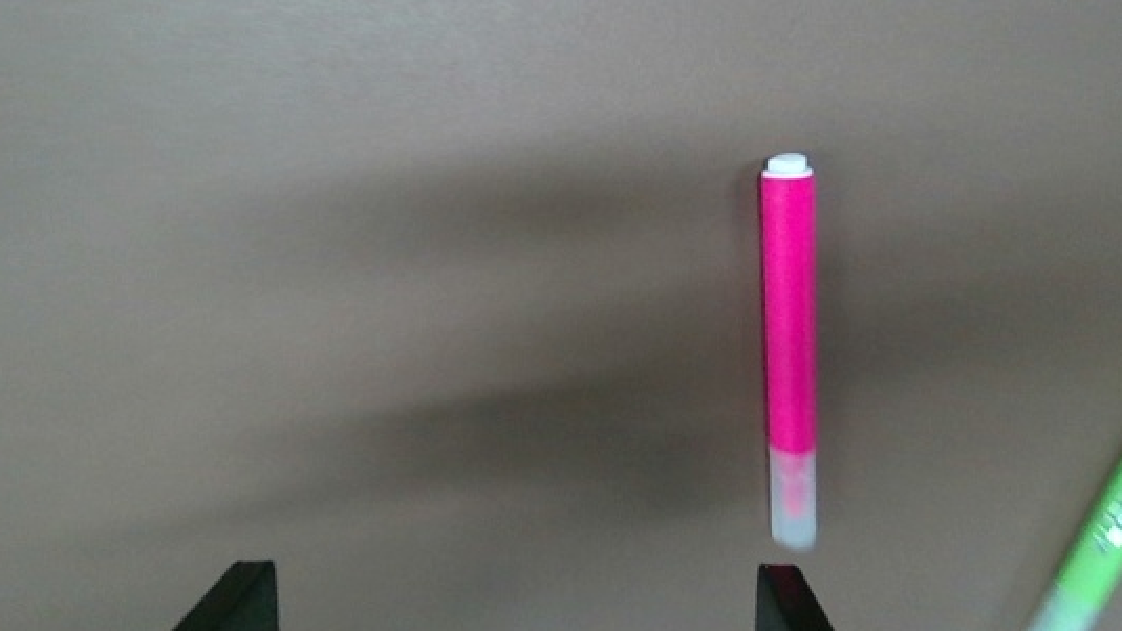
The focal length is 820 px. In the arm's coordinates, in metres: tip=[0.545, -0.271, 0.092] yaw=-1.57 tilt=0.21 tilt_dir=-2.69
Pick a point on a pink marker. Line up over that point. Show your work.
Pink marker: pixel (789, 349)
Spot straight below the gripper: (509, 384)
Error right in the picture ≈ 0.089 m
Error up in the picture ≈ 0.010 m
Picture right, in the arm's axes = (cos(yaw), sin(yaw)) = (cos(-1.57), sin(-1.57)) = (0.001, -1.000)
Picture up, in the arm's axes = (-sin(yaw), cos(yaw)) = (1.000, 0.001)
Move = error right × picture right + error up × picture up = 0.089 × (0.001, -1.000) + 0.010 × (1.000, 0.001) = (0.010, -0.089) m
Target = tip + move = (0.545, -0.271) + (0.010, -0.089) = (0.555, -0.360) m
Distance to move = √(0.010² + (-0.089)²) = 0.090 m
Lined up before the move (within 0.02 m)? 0.090 ≥ 0.02, so no
